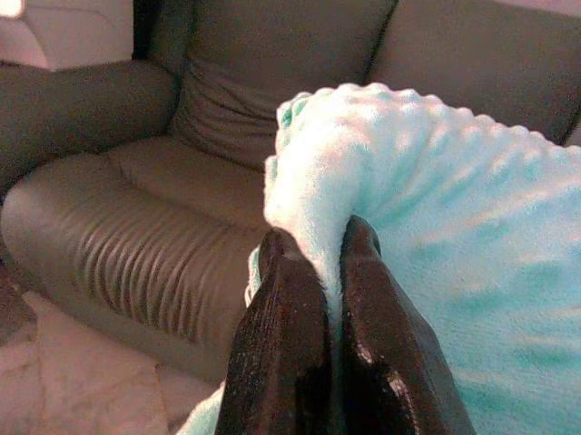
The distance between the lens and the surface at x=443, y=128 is 141mm.
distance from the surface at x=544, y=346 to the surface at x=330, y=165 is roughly 75mm
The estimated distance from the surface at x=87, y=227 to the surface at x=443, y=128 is 726mm.
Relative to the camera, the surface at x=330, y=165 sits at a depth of 97mm.
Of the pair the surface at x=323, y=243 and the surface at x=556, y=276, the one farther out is the surface at x=556, y=276.
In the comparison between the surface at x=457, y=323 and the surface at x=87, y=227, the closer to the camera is the surface at x=457, y=323.
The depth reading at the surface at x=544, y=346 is 97mm.
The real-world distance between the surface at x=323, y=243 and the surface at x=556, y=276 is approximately 84mm.
